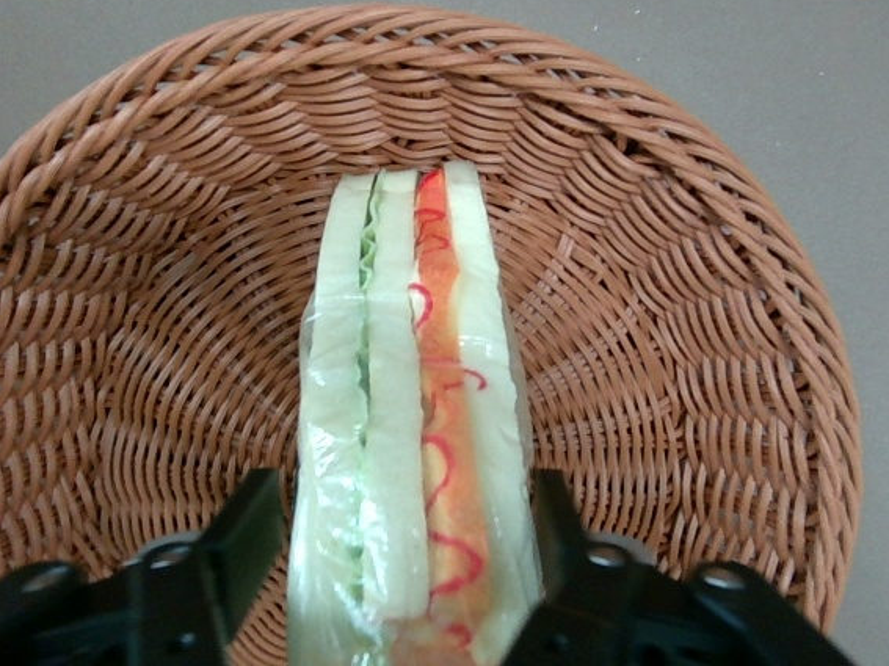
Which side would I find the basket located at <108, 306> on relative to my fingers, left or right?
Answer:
left
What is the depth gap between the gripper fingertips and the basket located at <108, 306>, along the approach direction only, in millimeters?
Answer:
about 52 mm
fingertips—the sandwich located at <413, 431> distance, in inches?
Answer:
about 1.3 in
